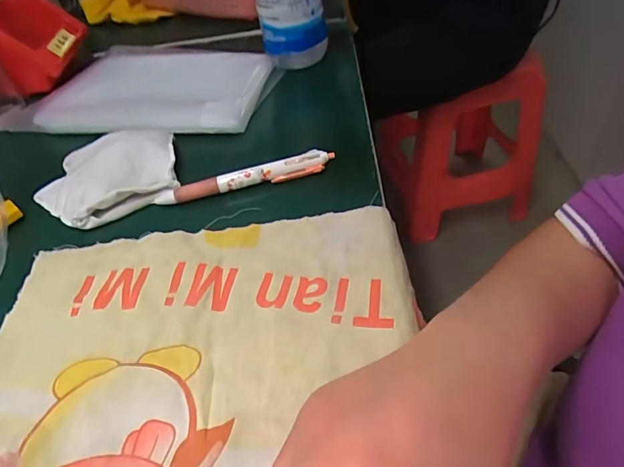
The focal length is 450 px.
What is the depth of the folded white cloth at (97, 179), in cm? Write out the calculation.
Edge pixels: (34, 201), (173, 137)
Real size across the line of sight: about 12.7 cm
Size in pixels = sqrt((173 - 34)^2 + (201 - 137)^2) = 153 px
Distance = focal length * real size / size in pixels = 450 * 12.7 / 153 = 37.4 cm
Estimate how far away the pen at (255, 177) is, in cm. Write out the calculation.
Edge pixels: (154, 204), (335, 154)
Real size across the line of sight: about 14.7 cm
Size in pixels = sqrt((335 - 154)^2 + (204 - 154)^2) = 188 px
Distance = focal length * real size / size in pixels = 450 * 14.7 / 188 = 35.2 cm
